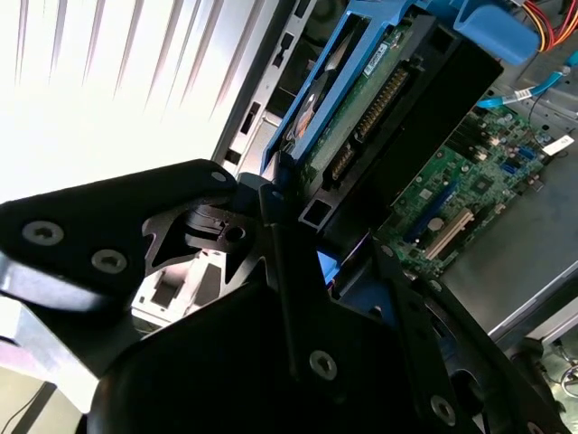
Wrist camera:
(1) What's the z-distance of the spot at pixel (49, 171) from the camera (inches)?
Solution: The camera is 19.8 inches from the spot at pixel (49, 171).
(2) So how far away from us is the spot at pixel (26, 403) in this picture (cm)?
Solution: The camera is 129.0 centimeters from the spot at pixel (26, 403).
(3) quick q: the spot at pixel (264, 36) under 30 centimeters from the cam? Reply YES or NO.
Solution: YES
